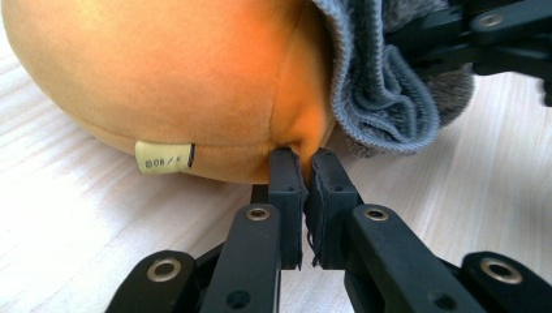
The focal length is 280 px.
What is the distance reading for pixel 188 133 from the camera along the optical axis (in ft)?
0.321

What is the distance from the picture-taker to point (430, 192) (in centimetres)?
17.0

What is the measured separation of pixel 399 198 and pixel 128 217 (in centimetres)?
14.0

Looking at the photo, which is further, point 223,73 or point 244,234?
point 223,73

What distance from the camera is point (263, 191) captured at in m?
0.093

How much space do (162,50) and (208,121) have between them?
26 millimetres

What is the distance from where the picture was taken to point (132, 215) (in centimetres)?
12.3

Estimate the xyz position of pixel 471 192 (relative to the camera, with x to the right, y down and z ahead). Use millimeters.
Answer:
(124, 23, 178)

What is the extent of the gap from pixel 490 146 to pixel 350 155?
12.1 centimetres

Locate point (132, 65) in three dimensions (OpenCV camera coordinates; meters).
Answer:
(-0.044, -0.028, 0.086)

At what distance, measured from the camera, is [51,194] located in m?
0.120

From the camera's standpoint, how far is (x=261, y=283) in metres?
0.049

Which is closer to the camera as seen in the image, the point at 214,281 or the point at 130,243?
the point at 214,281

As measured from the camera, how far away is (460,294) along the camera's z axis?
0.152 feet

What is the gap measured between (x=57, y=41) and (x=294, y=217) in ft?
0.291

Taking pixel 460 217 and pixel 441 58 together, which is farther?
pixel 460 217

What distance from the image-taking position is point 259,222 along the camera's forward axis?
67mm
